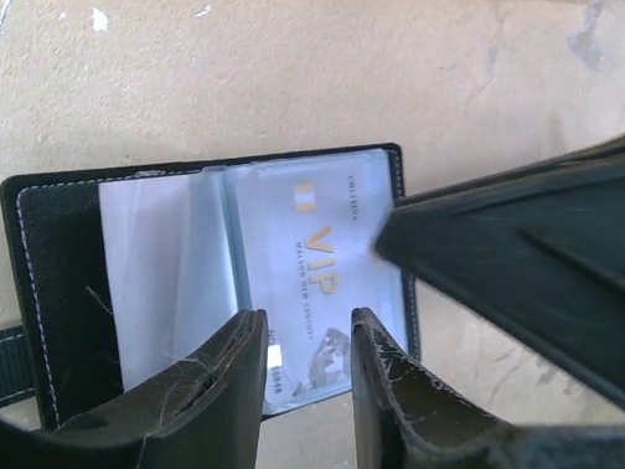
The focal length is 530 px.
Operator: If I'm facing the camera, should I look to my right or left of the black wallet near (x=55, y=277) to find the pale credit card near (x=316, y=264)?
1) left
2) right
Robot: 1
Operator: Moving the pale credit card near (x=316, y=264) only sideways to close the gap with the black wallet near (x=55, y=277), does it go left or right?
1) left
2) right
Robot: 1
